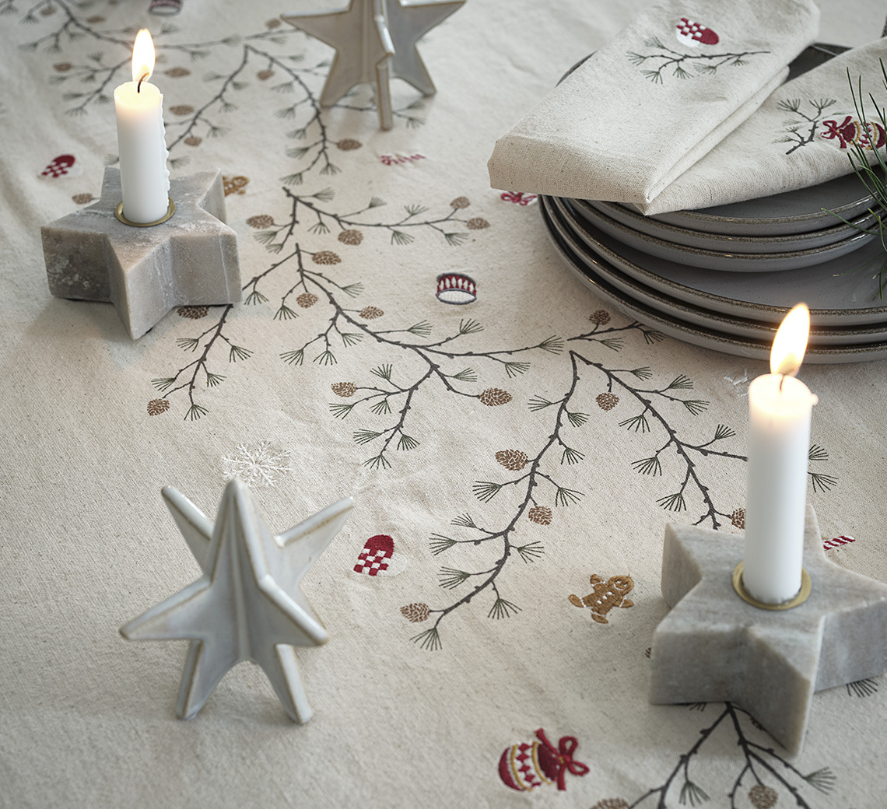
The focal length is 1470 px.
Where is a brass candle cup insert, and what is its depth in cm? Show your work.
Location: (764, 604)
Edges: (733, 588), (809, 595)
Size in pixels = √((809 − 733)² + (595 − 588)²) = 76 px
True size ≈ 2.7 cm
Depth = focal length × true size ÷ size in pixels = 1470 × 2.7 ÷ 76 = 52.2 cm
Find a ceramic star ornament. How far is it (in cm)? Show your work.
Location: (242, 598)
Edges: (189, 719), (247, 488)
Size in pixels = √((247 − 189)² + (719 − 488)²) = 238 px
True size ≈ 8.4 cm
Depth = focal length × true size ÷ size in pixels = 1470 × 8.4 ÷ 238 = 51.9 cm
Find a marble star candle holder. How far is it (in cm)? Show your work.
Location: (147, 253)
Edges: (46, 264), (236, 244)
Size in pixels = √((236 − 46)² + (264 − 244)²) = 191 px
True size ≈ 9.3 cm
Depth = focal length × true size ÷ size in pixels = 1470 × 9.3 ÷ 191 = 71.6 cm
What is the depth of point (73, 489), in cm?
63.1
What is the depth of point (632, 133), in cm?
70.0
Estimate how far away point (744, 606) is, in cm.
52.0
